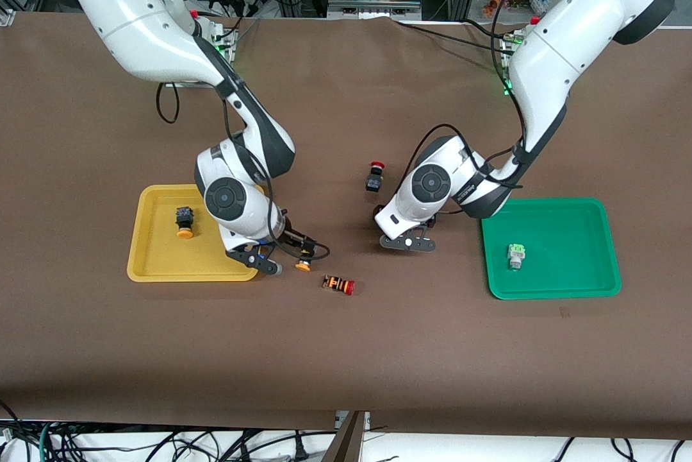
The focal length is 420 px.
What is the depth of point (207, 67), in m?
0.665
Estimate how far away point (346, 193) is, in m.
1.145
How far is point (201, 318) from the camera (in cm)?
103.2
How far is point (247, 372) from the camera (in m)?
0.994
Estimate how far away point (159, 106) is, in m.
1.242
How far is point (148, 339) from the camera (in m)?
1.020
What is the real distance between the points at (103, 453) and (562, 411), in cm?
105.3
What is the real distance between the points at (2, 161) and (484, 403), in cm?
144.4
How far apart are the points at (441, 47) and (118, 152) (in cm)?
100.3
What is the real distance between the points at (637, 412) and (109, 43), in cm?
128.0
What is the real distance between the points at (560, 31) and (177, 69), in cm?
59.1
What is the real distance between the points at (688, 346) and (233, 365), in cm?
110.3
